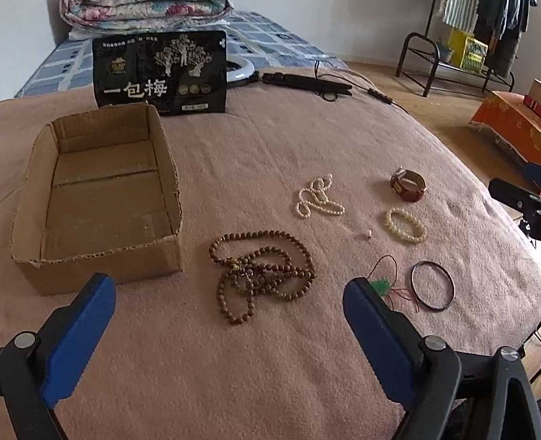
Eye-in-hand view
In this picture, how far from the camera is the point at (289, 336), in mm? 268
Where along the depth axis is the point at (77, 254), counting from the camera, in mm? 273
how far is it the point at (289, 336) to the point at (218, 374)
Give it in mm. 74
